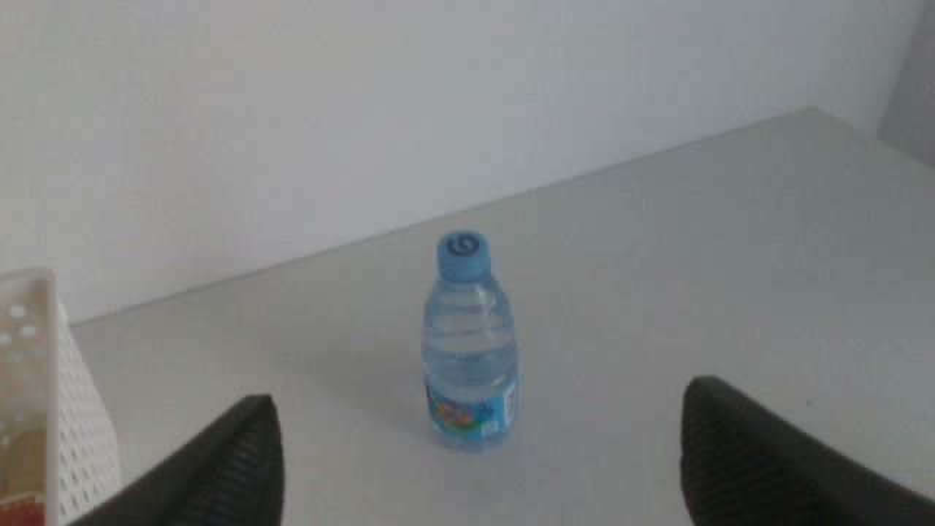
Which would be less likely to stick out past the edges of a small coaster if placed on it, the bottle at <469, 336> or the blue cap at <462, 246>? the blue cap
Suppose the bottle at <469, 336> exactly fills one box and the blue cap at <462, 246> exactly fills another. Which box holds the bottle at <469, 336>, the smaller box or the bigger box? the bigger box
